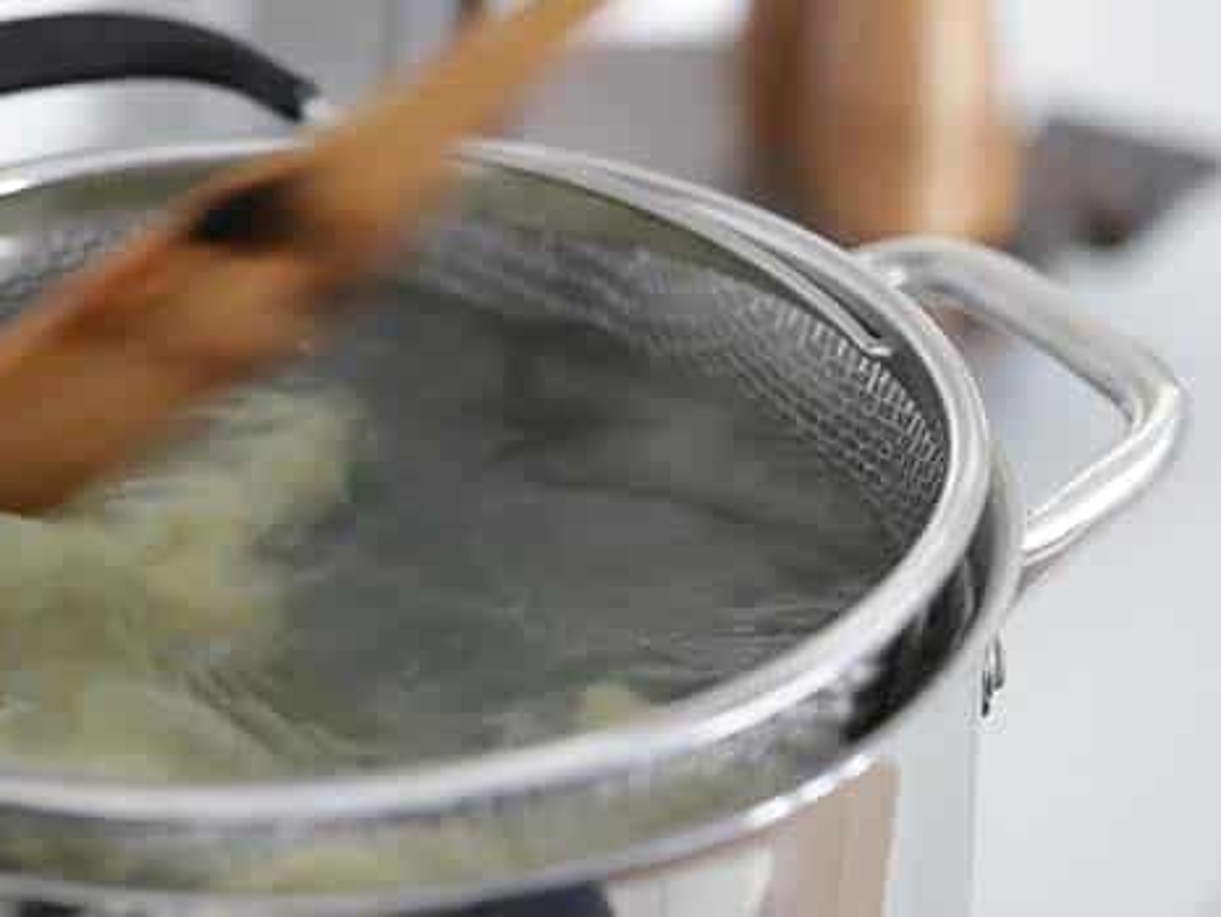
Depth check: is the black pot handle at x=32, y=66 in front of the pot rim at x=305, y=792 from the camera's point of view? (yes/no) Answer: no
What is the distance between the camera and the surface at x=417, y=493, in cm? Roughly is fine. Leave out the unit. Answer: 74
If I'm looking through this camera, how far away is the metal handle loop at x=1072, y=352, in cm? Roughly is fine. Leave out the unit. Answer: 74
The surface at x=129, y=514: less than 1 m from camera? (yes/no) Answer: yes
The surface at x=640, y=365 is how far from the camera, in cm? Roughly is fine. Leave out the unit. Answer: 77
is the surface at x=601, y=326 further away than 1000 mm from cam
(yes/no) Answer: no
